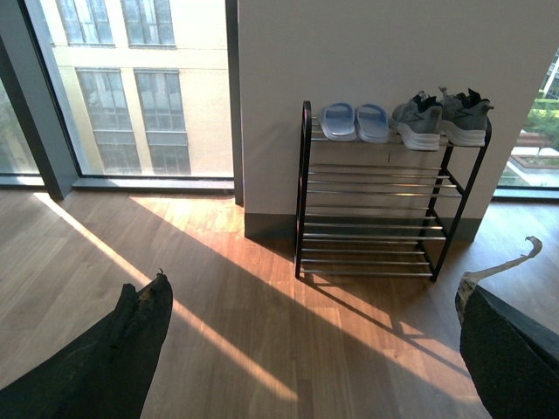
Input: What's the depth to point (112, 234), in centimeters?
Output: Around 131.8 centimeters.
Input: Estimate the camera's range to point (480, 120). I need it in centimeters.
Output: Somewhere near 80.7 centimeters.
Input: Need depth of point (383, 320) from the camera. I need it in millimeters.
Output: Approximately 991 millimeters.
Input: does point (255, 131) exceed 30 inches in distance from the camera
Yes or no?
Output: yes
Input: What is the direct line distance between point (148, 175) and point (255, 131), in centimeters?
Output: It comes to 84.4 centimeters.
